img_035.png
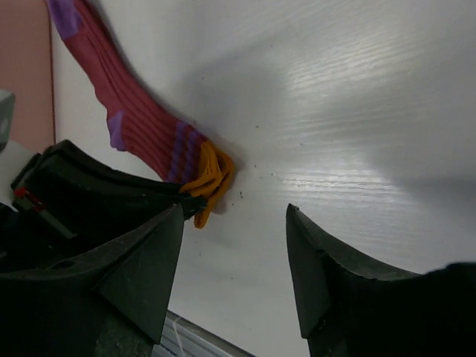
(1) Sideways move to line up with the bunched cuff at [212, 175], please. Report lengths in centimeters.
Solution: 2.2 centimeters to the left
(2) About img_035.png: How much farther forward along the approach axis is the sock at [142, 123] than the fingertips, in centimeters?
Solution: roughly 16.4 centimeters
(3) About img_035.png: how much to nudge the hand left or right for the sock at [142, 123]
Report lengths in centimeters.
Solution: 10.5 centimeters to the left
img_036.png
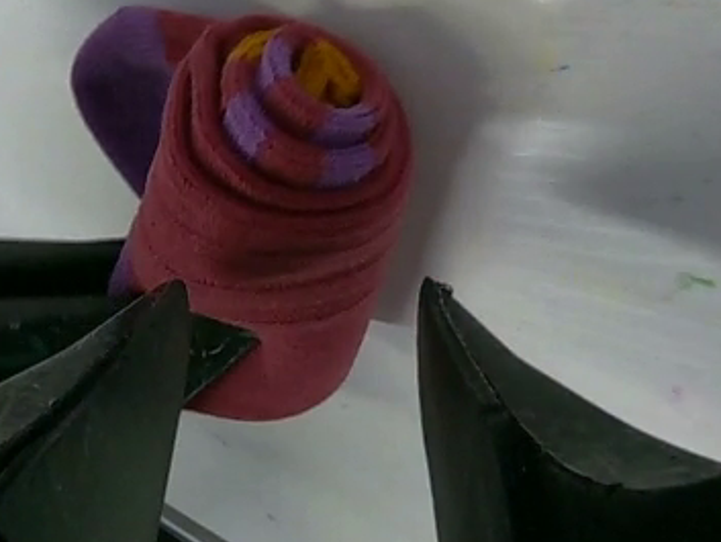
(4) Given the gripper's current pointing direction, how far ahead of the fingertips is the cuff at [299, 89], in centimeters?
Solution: roughly 3.4 centimeters
